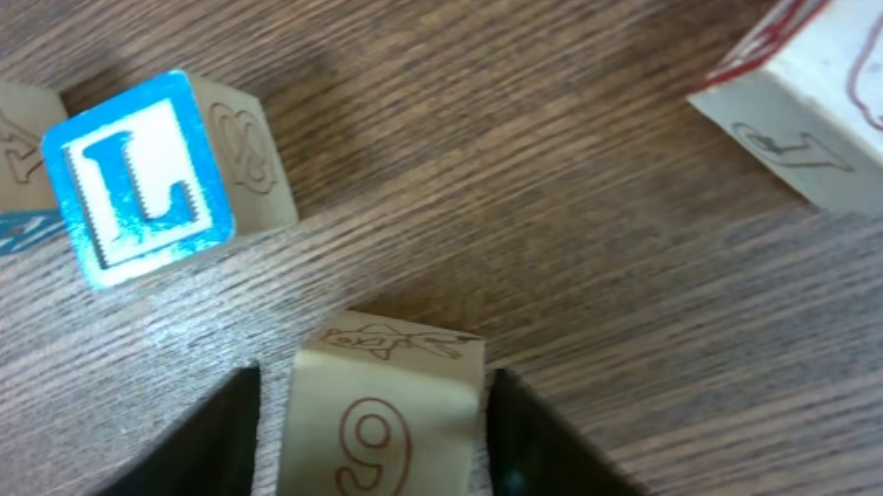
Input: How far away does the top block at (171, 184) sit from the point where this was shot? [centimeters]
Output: The camera is 9.0 cm from the top block at (171, 184).
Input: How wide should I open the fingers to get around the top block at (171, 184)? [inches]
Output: Probably around 1.6 in.
